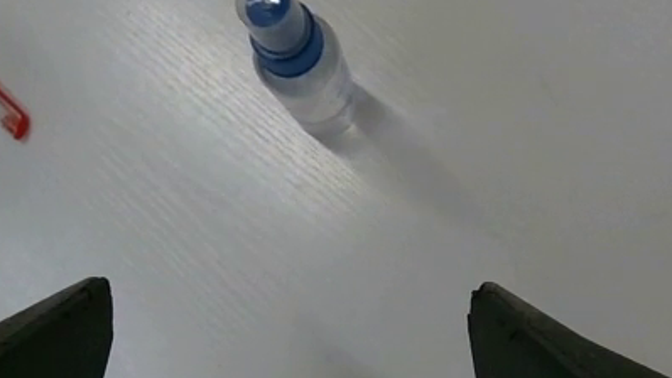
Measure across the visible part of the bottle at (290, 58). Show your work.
True size: about 2.9 cm
Opposite edges: (263, 83), (328, 26)
Apparent size = sqrt((328 - 263)^2 + (83 - 26)^2) = 86 px
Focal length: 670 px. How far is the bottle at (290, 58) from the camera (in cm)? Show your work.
Distance from the camera = focal length * true size / apparent size = 670 * 2.9 / 86 = 22.6 cm
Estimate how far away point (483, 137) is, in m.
0.304
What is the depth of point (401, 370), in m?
0.304
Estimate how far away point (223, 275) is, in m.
0.318
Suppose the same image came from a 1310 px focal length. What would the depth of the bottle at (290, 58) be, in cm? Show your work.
Distance from the camera = focal length * true size / apparent size = 1310 * 2.9 / 86 = 44.2 cm
